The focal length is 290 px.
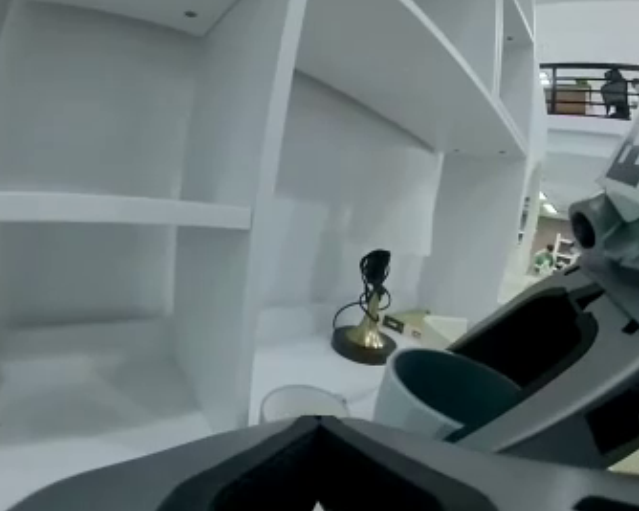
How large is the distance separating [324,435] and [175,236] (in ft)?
1.237

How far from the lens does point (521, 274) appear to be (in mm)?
1567

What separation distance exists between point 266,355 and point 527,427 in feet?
1.477

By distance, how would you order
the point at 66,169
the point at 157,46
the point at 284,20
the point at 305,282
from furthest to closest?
the point at 305,282 > the point at 157,46 > the point at 66,169 > the point at 284,20

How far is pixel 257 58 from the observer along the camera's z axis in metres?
0.210

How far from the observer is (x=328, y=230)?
59.6 cm

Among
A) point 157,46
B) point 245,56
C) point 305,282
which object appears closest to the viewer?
point 245,56

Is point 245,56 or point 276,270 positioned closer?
point 245,56

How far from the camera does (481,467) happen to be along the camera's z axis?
59mm

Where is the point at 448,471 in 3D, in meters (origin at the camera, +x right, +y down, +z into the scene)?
(0.034, 0.056, 0.060)

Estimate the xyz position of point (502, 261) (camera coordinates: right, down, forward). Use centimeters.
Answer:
(47.4, 1.0, 68.0)

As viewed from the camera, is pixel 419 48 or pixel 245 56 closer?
pixel 245 56

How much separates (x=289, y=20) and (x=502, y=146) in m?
0.636

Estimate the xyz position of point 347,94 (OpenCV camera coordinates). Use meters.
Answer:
(0.055, -0.319, 0.536)

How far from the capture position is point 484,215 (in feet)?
2.347

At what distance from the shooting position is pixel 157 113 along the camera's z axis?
0.339m

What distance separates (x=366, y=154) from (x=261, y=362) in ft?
1.570

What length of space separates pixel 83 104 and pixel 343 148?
0.451m

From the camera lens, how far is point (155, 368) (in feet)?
1.184

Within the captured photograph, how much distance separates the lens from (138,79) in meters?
0.311

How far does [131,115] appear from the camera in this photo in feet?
1.044

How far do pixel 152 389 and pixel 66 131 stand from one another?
1.131ft

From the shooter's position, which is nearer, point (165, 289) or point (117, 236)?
point (117, 236)
